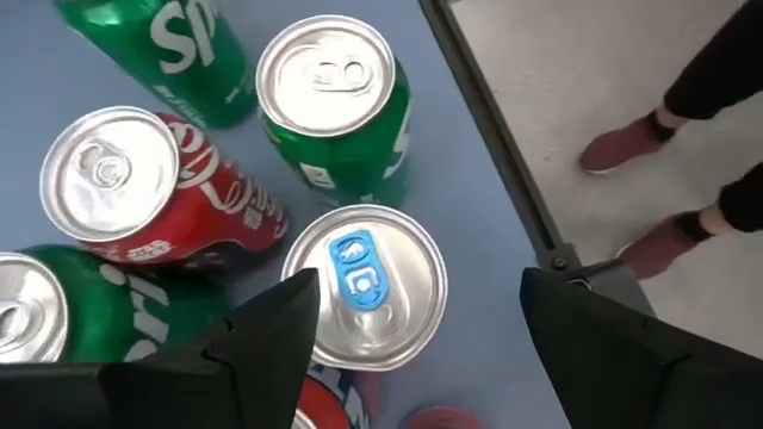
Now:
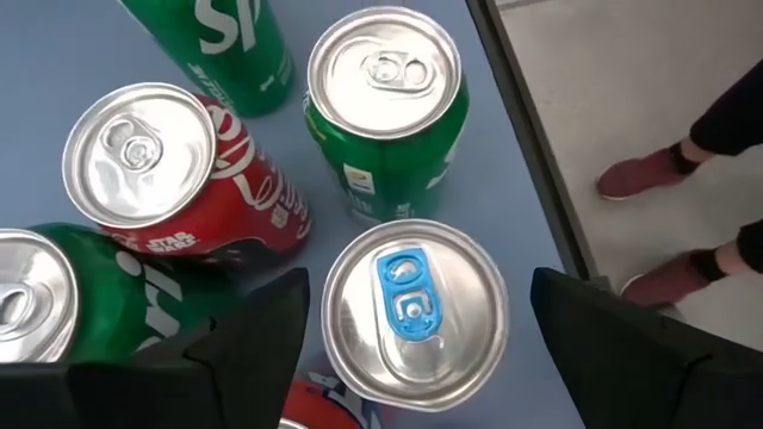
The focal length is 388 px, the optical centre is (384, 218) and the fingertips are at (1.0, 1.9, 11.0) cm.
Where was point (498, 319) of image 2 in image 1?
[440, 287]
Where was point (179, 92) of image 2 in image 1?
[141, 113]
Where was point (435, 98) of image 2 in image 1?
[374, 94]
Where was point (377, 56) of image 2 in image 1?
[318, 61]
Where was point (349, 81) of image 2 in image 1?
[295, 87]
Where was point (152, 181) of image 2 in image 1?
[124, 197]
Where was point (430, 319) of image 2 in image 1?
[378, 291]
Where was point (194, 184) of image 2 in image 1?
[163, 195]
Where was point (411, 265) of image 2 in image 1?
[359, 245]
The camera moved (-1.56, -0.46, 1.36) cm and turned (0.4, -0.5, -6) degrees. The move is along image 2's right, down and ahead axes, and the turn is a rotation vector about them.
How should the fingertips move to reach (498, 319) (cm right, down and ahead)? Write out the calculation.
Match in image 1: (440, 287)
Lens distortion: small
Corrected for the turn = (440, 287) rotated by (-0.4, 0.5, 6) degrees = (436, 296)
Disparity in x = 436 - 498 = -62 px
Pixels from centre = 436 - 384 = 52 px
Depth = (focal length · move right - pixels from centre · move ahead) / disparity = (388 · (-1.56) - 52 · 1.36) / (-62) = (-605.28 - 70.72) / (-62) = -676 / (-62) = 10.9 cm
Right of the camera = (x - centre x) · depth / focal length = (498 - 384) · 10.9 / 388 = 3.2 cm
Down from the camera = (y - centre y) · depth / focal length = (319 - 218) · 10.9 / 388 = 2.8 cm
From the fingertips = (right, down, depth) - fingertips = (3.2, 2.8, 10.9) - (1.0, 1.9, 11.0) = (2.2, 0.9, -0.1) cm
Between the fingers? maybe
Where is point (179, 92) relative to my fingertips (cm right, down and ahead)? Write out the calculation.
Match in image 1: (141, 113)
Lens distortion: small
Corrected for the turn = (141, 113) rotated by (-0.4, 0.5, 6) degrees = (158, 92)
Disparity in x = 158 - 179 = -21 px
Pixels from centre = 158 - 384 = -226 px
Depth = (focal length · move right - pixels from centre · move ahead) / disparity = (388 · (-1.56) - (-226) · 1.36) / (-21) = (-605.28 - (-307.36)) / (-21) = -297.92 / (-21) = 14.2 cm
Right of the camera = (x - centre x) · depth / focal length = (179 - 384) · 14.2 / 388 = -7.5 cm
Down from the camera = (y - centre y) · depth / focal length = (92 - 218) · 14.2 / 388 = -4.6 cm
From the fingertips = (right, down, depth) - fingertips = (-7.5, -4.6, 14.2) - (1.0, 1.9, 11.0) = (-8.5, -6.5, 3.2) cm
Between the fingers? no
